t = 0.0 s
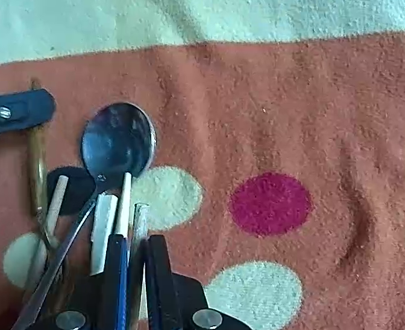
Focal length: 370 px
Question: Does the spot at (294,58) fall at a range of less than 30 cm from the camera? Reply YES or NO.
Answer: YES

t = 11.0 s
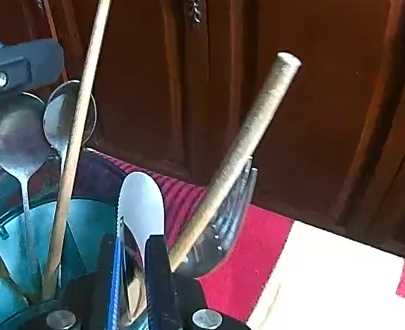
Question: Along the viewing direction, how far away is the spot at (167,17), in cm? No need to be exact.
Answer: 65 cm

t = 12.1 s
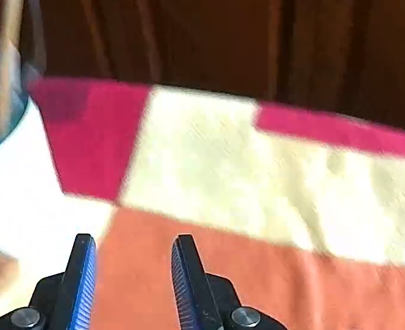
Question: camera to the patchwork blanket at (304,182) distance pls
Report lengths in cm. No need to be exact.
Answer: 29 cm

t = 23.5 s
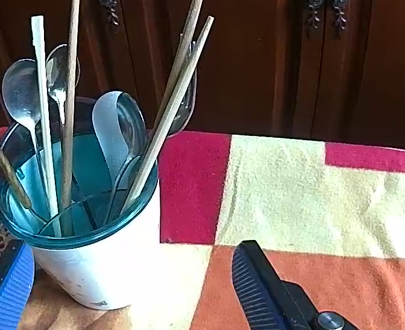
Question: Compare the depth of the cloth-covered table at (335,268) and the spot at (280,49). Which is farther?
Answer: the spot at (280,49)

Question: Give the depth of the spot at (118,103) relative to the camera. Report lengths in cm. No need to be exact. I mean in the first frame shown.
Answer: 18 cm

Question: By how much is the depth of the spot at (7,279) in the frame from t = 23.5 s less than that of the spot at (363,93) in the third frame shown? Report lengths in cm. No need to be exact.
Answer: 61 cm

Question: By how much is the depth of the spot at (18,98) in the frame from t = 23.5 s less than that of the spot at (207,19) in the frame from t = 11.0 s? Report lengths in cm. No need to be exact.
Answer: 37 cm

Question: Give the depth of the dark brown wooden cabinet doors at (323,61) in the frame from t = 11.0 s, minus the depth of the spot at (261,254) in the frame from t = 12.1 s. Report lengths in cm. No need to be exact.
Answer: 30 cm

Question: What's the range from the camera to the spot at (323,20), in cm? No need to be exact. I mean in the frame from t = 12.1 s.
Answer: 61 cm

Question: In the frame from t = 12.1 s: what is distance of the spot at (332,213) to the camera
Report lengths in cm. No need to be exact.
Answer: 28 cm

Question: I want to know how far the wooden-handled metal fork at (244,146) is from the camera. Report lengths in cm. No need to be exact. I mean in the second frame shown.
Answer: 10 cm

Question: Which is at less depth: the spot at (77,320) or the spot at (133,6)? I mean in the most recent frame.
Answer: the spot at (77,320)

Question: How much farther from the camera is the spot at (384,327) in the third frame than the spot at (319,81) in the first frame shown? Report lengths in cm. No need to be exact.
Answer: 5 cm

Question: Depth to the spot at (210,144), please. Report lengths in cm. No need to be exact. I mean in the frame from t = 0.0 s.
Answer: 18 cm

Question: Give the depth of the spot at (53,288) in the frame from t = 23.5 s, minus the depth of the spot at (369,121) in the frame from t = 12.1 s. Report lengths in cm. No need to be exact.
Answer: -43 cm

